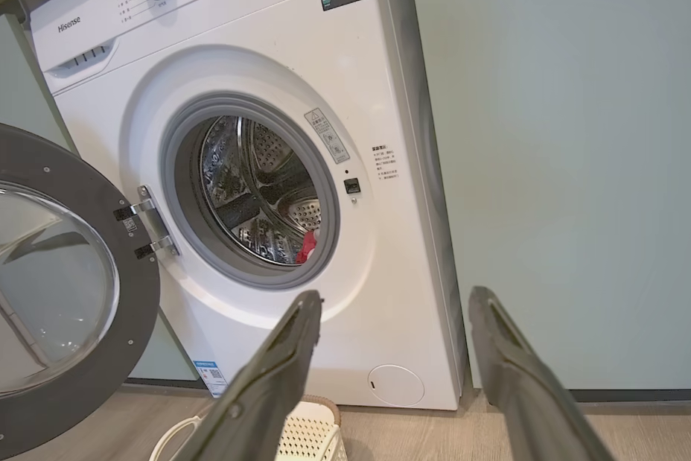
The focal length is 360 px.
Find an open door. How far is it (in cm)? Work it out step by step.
Pixel: (21, 293)
Edge pixels: (37, 135), (37, 445)
Apparent size = 445 - 135 = 310 px
Real size ~ 45.1 cm
Distance = focal length * real size / apparent size = 360 * 45.1 / 310 = 52.4 cm
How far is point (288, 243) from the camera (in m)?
0.908
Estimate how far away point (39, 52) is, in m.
0.560
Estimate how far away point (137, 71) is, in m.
0.541
